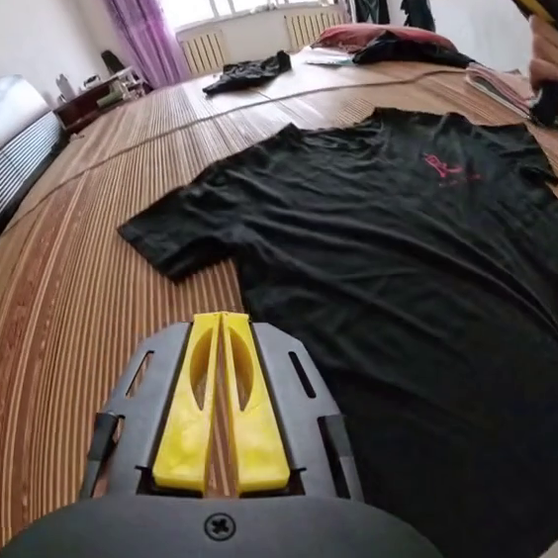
Q: Find the distance between the striped bed mat at <65, 306> and the camera. Report lengths in inches. No need to be exact. Digits only.
A: 18
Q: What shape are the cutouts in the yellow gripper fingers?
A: Curved, like half ovals
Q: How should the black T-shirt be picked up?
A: Pinch the fabric at an edge and lift gently
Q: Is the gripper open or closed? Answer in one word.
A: Closed
